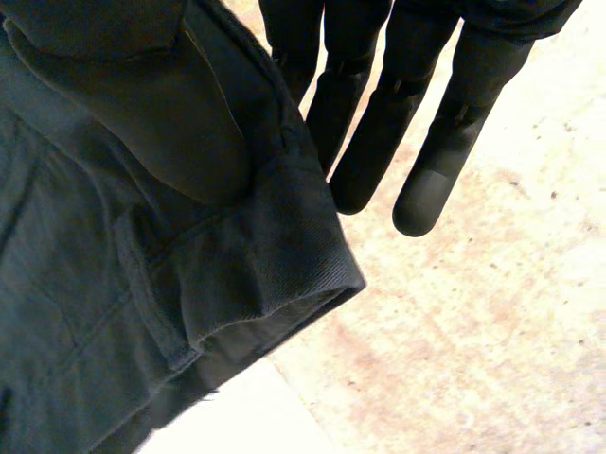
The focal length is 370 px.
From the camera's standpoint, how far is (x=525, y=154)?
0.63 metres

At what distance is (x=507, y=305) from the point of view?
2.095ft

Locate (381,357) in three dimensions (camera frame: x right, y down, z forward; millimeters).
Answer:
(152, 250, 694)

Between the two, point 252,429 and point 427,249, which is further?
point 427,249

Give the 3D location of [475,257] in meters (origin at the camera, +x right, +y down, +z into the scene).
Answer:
(0.309, 0.059, 0.652)

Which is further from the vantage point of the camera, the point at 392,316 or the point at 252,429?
the point at 392,316

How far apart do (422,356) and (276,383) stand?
279mm

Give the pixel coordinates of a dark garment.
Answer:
[85,313]

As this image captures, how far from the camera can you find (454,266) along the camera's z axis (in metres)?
0.66

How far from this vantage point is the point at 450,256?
2.177ft

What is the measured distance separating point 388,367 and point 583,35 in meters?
0.66

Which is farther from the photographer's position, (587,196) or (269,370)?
(269,370)

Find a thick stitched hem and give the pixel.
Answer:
(284,269)

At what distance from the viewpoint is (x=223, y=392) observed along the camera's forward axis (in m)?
0.58

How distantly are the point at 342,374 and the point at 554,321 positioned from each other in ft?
1.24

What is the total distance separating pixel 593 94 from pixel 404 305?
0.47 m

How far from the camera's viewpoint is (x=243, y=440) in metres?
0.53

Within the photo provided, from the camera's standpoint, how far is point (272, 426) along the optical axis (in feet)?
2.00

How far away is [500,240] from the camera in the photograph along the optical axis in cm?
64.2
